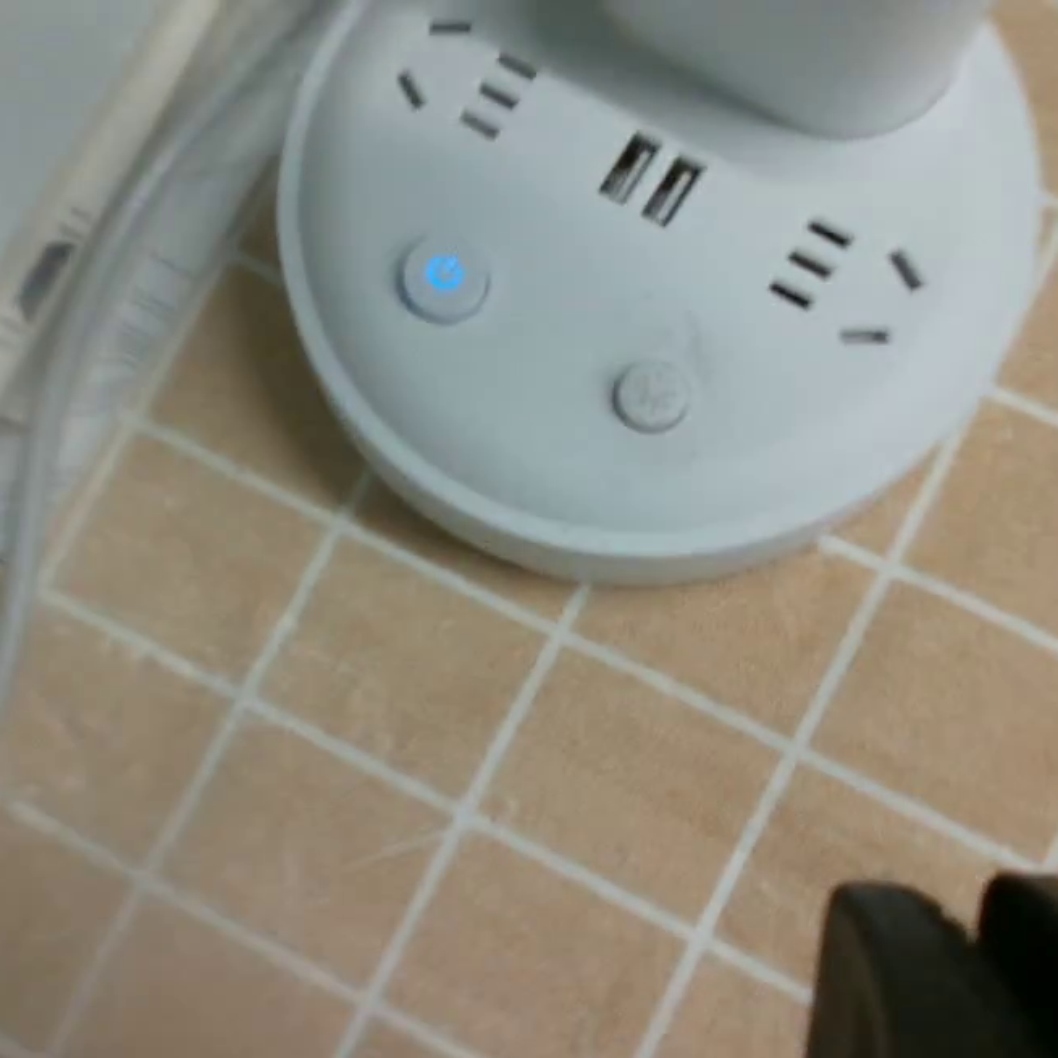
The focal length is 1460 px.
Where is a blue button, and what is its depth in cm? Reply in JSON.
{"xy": [441, 280], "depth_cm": 25.8}
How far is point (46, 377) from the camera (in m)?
0.286
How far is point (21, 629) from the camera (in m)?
0.287
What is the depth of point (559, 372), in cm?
25.6
